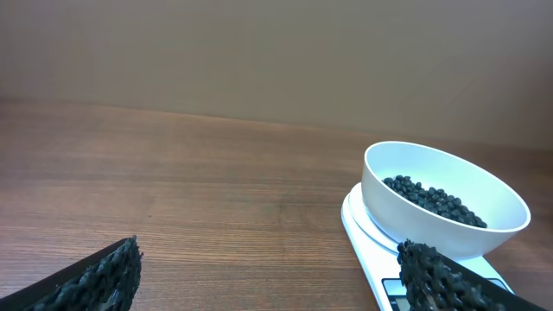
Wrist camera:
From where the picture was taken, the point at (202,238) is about 31.0 cm away.
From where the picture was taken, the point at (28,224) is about 28.8 cm away.
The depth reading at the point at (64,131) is 45.1 cm.
